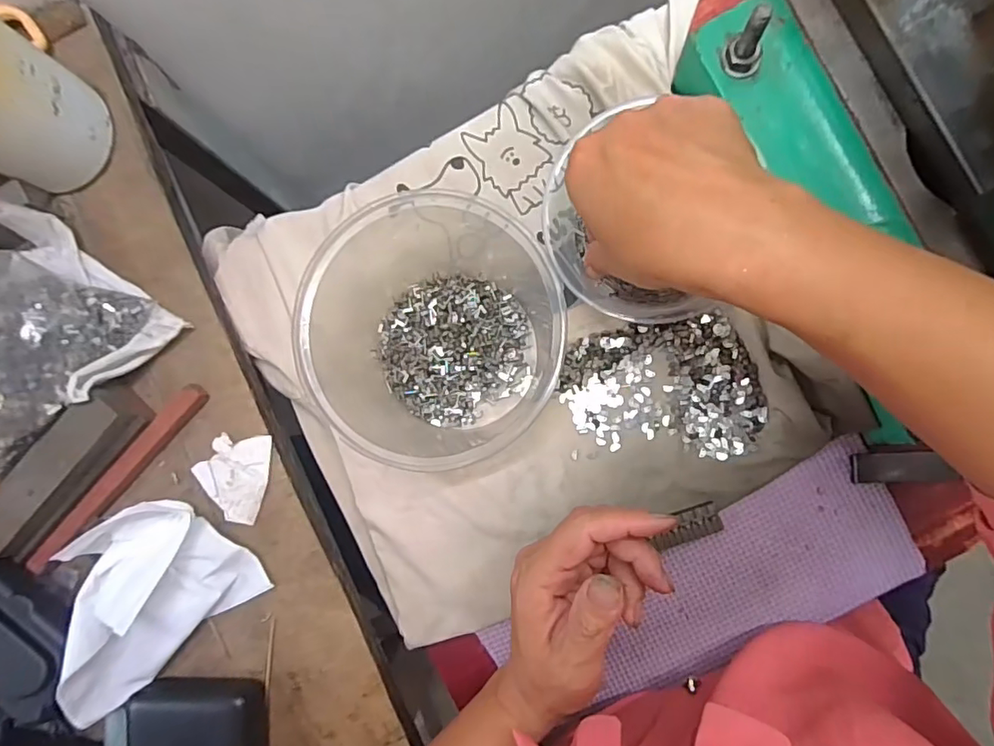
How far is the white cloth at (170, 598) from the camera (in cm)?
31.1
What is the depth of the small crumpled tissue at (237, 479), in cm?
33.0
